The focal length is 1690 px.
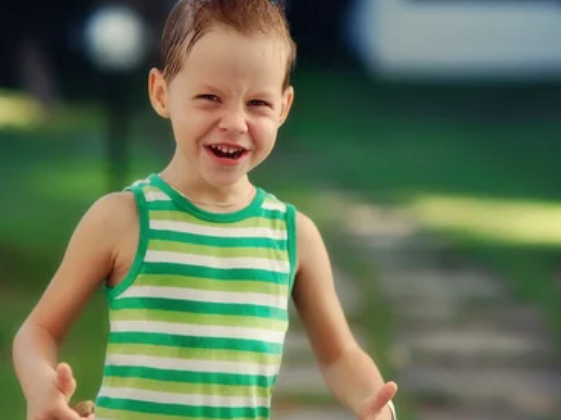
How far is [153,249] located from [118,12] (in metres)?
7.18

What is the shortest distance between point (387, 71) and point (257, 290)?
2469cm

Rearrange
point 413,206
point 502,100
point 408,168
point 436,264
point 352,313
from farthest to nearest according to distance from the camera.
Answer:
point 502,100
point 408,168
point 413,206
point 436,264
point 352,313

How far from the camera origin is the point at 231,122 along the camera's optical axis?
260cm

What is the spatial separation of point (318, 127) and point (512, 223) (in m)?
7.87

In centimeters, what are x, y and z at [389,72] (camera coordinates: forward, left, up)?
(2702, -174, 220)

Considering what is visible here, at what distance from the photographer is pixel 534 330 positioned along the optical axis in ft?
25.1

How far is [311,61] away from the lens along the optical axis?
29.7 meters

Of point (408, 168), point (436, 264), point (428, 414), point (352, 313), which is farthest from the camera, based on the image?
point (408, 168)

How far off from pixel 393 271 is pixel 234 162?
689cm

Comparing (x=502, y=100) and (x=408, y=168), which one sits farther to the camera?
(x=502, y=100)

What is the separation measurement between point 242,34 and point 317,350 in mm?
583

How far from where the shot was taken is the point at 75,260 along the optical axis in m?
2.68

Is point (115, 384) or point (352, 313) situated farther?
point (352, 313)

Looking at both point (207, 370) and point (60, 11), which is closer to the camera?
point (207, 370)

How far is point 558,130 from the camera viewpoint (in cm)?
1795

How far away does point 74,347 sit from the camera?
6935 mm

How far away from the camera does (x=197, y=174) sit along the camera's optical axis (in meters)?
2.68

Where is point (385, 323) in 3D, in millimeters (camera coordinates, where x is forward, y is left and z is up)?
(7823, -488, -523)

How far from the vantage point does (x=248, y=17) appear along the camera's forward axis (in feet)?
8.67

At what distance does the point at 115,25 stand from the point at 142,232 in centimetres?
693

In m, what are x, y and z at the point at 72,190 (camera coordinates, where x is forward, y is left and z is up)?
(12.83, 1.58, 0.15)

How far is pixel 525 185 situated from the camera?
43.7 ft
